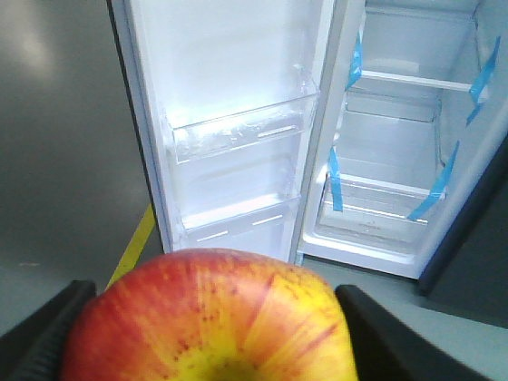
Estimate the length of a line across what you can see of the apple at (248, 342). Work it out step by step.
Actual size ≈ 5.9 cm
Endpoints: (66, 342), (349, 342)
Size in the image = 349 - 66 = 283 px
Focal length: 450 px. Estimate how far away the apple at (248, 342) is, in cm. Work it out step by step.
Depth = focal length · actual size / size in the image = 450 · 5.9 / 283 = 9.4 cm
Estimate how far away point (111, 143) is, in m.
1.853
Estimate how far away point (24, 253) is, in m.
1.515
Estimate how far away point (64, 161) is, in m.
1.798
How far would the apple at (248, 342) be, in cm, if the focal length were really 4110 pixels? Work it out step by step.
Depth = focal length · actual size / size in the image = 4110 · 5.9 / 283 = 85.7 cm
